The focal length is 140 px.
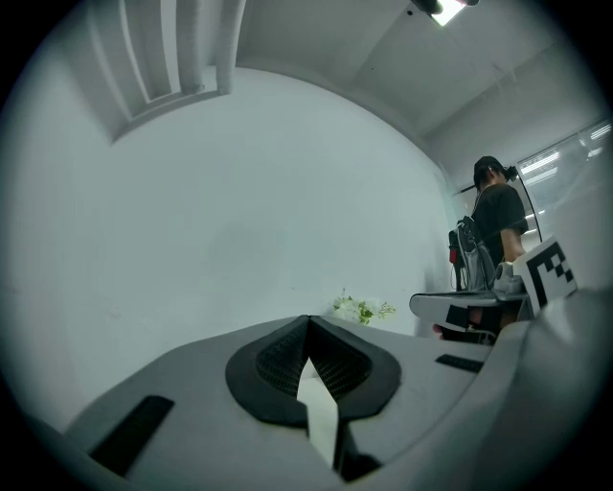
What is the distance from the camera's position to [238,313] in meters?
0.377

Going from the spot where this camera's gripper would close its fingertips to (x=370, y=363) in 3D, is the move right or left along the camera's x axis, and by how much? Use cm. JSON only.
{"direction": "right", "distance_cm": 2.1}

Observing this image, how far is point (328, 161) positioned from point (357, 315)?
62.4cm

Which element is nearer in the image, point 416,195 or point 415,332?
point 415,332

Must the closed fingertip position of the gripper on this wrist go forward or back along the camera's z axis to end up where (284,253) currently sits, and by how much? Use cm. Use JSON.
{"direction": "forward", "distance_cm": 35.3}

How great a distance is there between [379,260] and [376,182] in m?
0.421

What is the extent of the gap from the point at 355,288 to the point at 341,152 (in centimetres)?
64.7

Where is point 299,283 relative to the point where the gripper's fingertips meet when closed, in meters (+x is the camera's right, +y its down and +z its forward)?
(-0.034, 0.071, 0.350)

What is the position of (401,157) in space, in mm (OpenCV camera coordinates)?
(733, -679, 903)

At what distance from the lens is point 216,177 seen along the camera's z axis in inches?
16.73

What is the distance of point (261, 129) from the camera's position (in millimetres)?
520

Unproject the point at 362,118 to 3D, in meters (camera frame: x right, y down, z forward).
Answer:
(0.418, -0.961, 0.846)

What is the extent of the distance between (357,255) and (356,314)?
0.267 meters

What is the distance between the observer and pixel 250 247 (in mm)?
428

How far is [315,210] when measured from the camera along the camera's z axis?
53.1 cm

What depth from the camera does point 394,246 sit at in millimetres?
645

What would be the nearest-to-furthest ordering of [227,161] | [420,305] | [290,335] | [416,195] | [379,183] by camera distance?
1. [290,335]
2. [420,305]
3. [227,161]
4. [379,183]
5. [416,195]

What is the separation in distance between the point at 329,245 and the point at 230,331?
433 mm

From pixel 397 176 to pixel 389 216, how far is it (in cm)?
36.3

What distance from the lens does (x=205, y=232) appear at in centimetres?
38.7

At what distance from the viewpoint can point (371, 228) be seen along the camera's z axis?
0.613 metres

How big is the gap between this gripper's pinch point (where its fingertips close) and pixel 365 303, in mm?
302

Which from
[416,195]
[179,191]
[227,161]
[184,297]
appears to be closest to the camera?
[184,297]

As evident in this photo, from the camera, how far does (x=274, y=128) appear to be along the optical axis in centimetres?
54.4

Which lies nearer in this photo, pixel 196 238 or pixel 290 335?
pixel 290 335

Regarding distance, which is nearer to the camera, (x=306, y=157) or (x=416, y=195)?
(x=306, y=157)

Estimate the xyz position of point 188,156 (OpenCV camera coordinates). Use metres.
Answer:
(-0.443, -0.329, 0.396)
